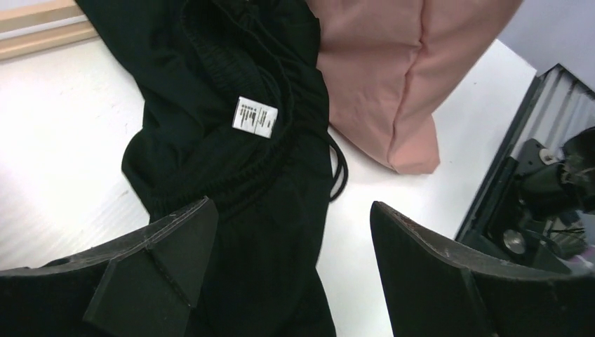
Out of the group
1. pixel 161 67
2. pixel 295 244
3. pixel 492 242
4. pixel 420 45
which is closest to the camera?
pixel 420 45

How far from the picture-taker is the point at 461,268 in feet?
0.222

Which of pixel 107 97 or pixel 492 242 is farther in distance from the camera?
pixel 492 242

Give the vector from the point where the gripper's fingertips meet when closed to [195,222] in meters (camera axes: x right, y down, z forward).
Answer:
(-0.038, 0.004, -0.027)

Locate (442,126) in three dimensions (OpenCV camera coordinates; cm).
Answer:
(19.9, -6.4, 42.8)

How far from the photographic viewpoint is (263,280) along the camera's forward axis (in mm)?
247

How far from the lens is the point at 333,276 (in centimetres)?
31.2

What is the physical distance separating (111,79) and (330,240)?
0.293 meters

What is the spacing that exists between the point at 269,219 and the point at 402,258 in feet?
0.610

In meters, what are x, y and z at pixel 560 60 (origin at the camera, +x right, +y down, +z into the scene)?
(0.469, -0.202, 0.546)

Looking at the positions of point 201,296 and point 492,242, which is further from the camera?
point 492,242

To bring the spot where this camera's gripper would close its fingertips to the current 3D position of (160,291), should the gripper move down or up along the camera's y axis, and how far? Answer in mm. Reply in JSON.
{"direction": "down", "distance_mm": 20}

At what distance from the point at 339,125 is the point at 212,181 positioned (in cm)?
15.5

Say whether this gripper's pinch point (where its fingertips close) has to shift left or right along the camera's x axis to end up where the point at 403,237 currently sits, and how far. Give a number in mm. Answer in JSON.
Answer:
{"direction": "right", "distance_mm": 38}

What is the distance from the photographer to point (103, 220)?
276mm

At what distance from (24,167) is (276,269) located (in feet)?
0.815

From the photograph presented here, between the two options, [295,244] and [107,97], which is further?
[107,97]

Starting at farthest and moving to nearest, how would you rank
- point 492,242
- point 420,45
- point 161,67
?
point 492,242, point 161,67, point 420,45

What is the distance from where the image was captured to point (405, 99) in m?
0.269

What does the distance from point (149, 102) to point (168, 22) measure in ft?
0.304

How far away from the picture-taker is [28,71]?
307 mm

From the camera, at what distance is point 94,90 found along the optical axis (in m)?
0.318

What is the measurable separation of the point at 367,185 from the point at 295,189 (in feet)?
0.349

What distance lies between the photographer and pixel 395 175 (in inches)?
14.82

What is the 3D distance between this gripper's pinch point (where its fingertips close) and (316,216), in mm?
158

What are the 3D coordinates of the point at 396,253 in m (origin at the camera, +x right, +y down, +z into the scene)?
(0.033, 0.028, 0.106)

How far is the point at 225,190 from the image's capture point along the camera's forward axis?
10.53 inches
